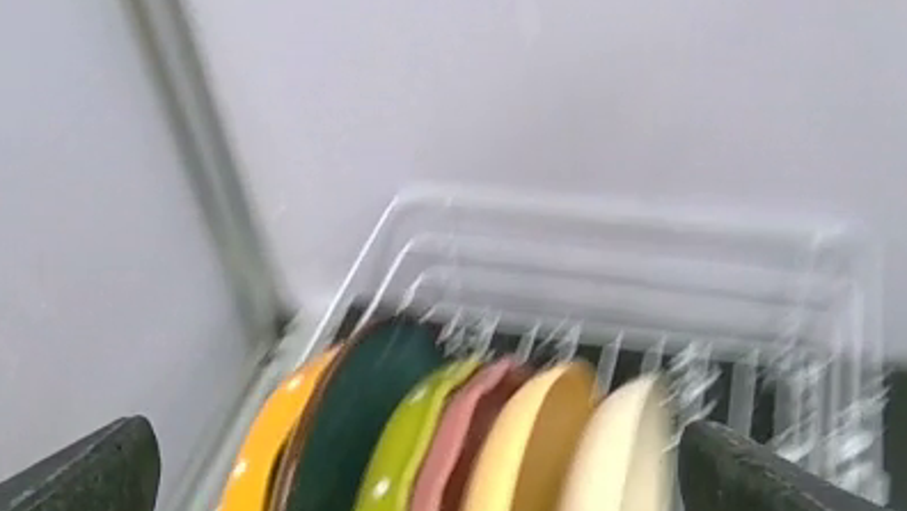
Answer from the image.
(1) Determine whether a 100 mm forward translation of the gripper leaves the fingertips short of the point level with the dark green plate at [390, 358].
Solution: Yes
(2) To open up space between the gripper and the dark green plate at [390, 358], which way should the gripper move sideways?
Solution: right
